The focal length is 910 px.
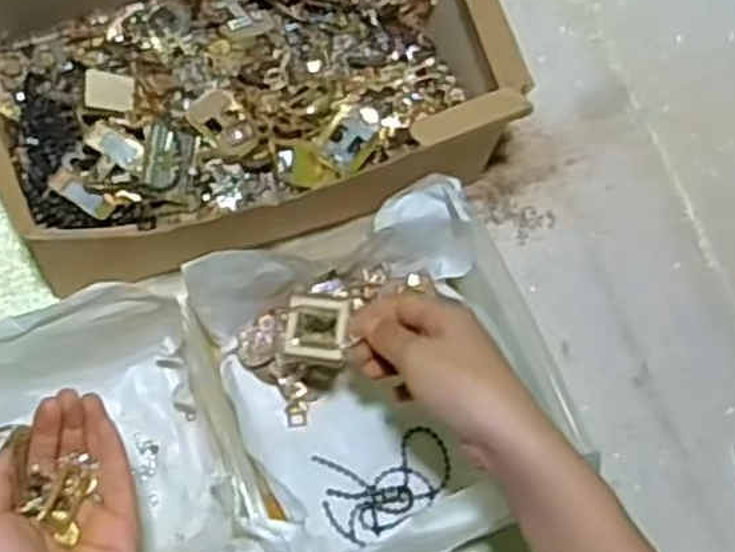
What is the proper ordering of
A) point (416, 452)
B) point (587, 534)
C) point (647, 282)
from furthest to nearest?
point (647, 282)
point (416, 452)
point (587, 534)

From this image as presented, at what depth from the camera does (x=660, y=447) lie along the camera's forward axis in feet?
2.030

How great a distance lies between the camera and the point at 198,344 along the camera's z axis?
1.773 feet

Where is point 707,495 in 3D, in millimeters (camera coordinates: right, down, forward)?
(213, 139, 612)

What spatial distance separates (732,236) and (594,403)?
0.535 ft

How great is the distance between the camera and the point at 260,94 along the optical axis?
1.994ft

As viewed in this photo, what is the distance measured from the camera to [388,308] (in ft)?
1.684

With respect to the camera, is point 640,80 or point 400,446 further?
point 640,80

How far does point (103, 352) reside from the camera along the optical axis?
0.577m

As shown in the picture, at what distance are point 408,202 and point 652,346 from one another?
0.201 metres

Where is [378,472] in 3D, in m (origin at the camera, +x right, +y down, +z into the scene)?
(0.005, 0.125, 0.587)

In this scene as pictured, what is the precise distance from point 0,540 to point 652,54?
1.861ft

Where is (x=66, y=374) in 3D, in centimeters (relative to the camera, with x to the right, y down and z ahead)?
(-19.5, 6.3, 57.0)

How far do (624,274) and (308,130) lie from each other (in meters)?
0.241

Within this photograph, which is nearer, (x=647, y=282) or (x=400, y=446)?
(x=400, y=446)

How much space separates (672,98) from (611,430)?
254 mm

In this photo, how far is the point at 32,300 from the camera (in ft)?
1.949

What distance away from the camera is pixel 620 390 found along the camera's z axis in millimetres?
628

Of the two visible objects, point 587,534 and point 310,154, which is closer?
point 587,534

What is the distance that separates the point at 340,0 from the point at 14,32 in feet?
0.782

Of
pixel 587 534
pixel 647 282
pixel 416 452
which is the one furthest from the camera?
pixel 647 282

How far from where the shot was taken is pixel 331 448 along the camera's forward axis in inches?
23.17

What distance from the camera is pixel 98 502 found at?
0.442 metres
